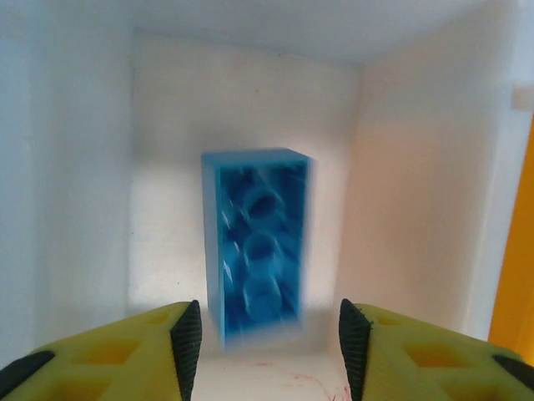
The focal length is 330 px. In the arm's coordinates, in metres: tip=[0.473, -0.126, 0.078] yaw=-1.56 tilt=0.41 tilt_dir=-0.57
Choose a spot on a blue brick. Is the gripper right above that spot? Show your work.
Blue brick: at (257, 241)
Going straight down, the gripper lands at: (256, 289)
Gap right in the picture ≈ 0.000 m
Gap up in the picture ≈ 0.017 m
Picture right, in the arm's axes = (cos(yaw), sin(yaw)) = (cos(-1.56), sin(-1.56)) = (0.011, -1.000)
Picture up, in the arm's axes = (-sin(yaw), cos(yaw)) = (1.000, 0.011)
Move = gap right * picture right + gap up * picture up = 0.000 * (0.011, -1.000) + 0.017 * (1.000, 0.011) = (0.017, 0.000) m
New position = tip + move = (0.473, -0.126) + (0.017, 0.000) = (0.490, -0.126) m
Distance to move = sqrt(0.017^2 + 0.000^2) = 0.017 m
Lined up (within 0.02 m)? 0.017 < 0.02, so yes
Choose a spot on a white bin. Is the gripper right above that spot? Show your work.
White bin: at (83, 167)
Going straight down, the gripper lands at: (256, 289)
Gap right in the picture ≈ -0.060 m
Gap up in the picture ≈ 0.043 m
Picture right, in the arm's axes = (cos(yaw), sin(yaw)) = (cos(-1.56), sin(-1.56)) = (0.011, -1.000)
Picture up, in the arm's axes = (-sin(yaw), cos(yaw)) = (1.000, 0.011)
Move = gap right * picture right + gap up * picture up = -0.060 * (0.011, -1.000) + 0.043 * (1.000, 0.011) = (0.042, 0.060) m
New position = tip + move = (0.473, -0.126) + (0.042, 0.060) = (0.515, -0.066) m
Distance to move = sqrt(0.042^2 + 0.060^2) = 0.073 m
Lined up (within 0.02 m)? 0.073 >= 0.02, so no
